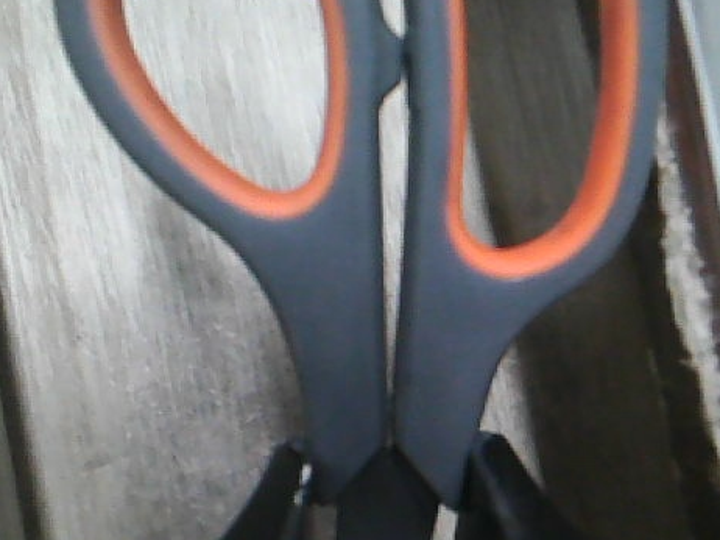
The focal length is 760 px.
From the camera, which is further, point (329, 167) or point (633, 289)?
point (633, 289)

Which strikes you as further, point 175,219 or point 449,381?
point 175,219

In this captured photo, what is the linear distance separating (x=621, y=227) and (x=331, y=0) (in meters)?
0.049

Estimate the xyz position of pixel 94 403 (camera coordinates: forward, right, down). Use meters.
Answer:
(0.166, -0.057, 0.029)

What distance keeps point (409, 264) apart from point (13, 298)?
0.331 feet

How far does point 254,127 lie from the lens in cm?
18.2

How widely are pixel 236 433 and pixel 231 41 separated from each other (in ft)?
0.302

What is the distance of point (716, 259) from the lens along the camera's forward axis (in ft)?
0.379

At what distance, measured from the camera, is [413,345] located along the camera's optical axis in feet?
0.345

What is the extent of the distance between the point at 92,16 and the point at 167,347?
0.091m

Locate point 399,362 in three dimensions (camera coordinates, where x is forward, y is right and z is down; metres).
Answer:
(0.107, 0.006, 0.013)

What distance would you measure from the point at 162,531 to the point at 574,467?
10.1 centimetres

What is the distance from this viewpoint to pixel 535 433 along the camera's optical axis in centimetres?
19.1

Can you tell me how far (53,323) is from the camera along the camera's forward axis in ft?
0.544

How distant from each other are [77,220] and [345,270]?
0.092 meters

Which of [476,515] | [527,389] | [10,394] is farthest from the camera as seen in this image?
[527,389]

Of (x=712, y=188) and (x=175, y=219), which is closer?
(x=712, y=188)

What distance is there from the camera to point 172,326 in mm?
173

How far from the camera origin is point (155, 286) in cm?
17.3

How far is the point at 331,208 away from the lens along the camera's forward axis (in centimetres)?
10.0

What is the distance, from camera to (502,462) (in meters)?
0.100

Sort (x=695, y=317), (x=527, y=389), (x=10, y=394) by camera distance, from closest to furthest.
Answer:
1. (x=695, y=317)
2. (x=10, y=394)
3. (x=527, y=389)

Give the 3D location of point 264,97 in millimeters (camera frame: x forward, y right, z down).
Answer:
(184, -23, -41)
